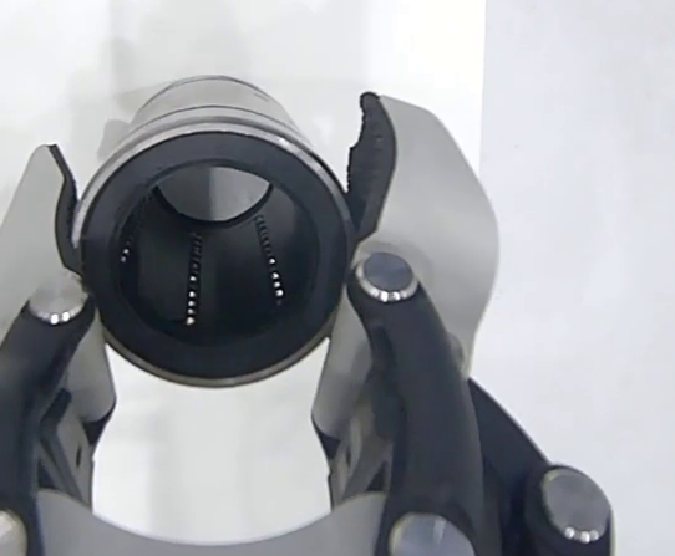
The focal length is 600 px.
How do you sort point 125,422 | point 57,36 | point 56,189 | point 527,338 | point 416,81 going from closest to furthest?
point 56,189 → point 57,36 → point 416,81 → point 125,422 → point 527,338

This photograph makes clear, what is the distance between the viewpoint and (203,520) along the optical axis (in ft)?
0.713

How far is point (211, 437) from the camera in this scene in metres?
0.203

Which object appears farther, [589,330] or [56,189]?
[589,330]

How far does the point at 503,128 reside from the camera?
81.3 centimetres

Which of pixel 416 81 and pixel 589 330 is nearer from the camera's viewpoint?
pixel 416 81

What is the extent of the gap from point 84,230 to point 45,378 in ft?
0.091

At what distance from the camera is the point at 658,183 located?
0.881 metres

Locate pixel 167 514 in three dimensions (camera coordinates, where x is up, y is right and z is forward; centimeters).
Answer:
(-8.1, -5.9, 21.4)

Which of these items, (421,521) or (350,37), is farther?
(350,37)

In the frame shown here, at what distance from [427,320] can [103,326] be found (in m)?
0.055

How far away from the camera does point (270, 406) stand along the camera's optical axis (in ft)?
0.659

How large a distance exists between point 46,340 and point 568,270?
2.970 ft

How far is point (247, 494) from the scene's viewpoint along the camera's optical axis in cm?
21.5

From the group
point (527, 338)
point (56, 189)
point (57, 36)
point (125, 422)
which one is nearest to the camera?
point (56, 189)

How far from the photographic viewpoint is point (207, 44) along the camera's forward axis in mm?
148

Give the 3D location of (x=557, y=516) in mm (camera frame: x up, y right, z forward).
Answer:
(-27, 25, 79)

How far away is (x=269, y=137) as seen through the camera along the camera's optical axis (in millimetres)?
95

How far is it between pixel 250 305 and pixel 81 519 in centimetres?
5.3

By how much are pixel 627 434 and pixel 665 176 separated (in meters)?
0.408

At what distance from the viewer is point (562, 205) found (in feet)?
2.854

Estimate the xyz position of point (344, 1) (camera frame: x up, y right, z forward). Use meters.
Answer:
(0.072, 0.002, 0.149)
